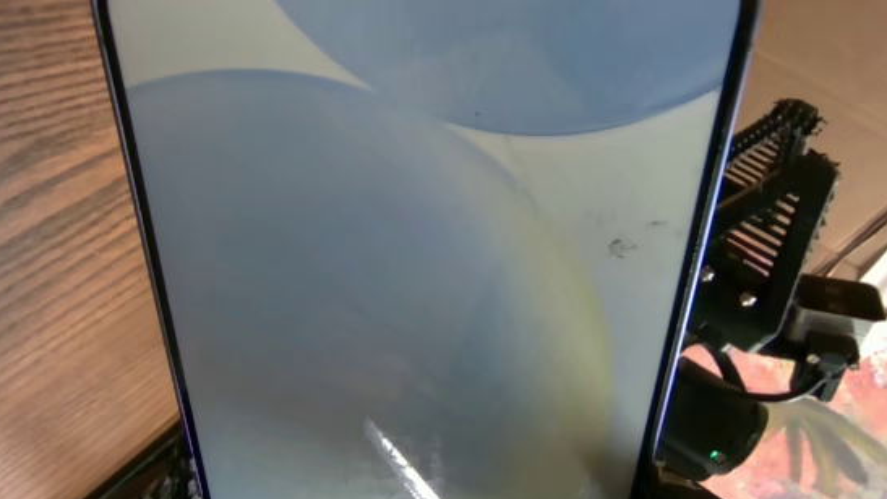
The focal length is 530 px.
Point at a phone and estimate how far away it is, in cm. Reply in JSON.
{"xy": [425, 167], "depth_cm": 6.7}
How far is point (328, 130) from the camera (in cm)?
6.6
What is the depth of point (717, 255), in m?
0.242
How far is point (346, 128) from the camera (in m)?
0.066
